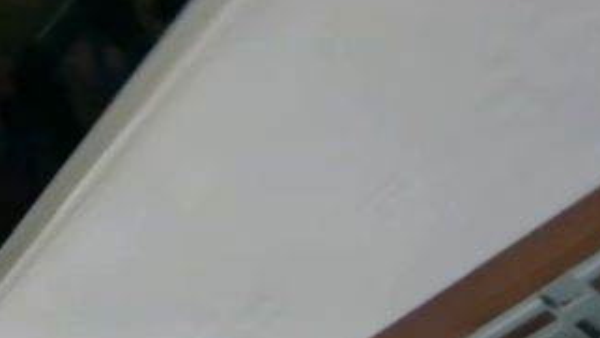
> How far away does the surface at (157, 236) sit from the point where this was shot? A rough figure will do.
It's roughly 61 centimeters from the lens.
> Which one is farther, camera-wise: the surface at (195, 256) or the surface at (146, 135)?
The surface at (195, 256) is farther.
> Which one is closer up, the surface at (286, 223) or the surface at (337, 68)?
The nearer one is the surface at (337, 68).
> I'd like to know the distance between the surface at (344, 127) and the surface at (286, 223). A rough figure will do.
Around 12 centimeters.
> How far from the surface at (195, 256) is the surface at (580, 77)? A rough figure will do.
My estimate is 40 centimeters.
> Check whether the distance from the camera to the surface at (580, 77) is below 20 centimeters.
no
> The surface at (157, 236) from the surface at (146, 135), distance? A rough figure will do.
I'd say 12 centimeters.
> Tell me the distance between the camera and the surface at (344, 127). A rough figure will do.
The depth is 52 centimeters.
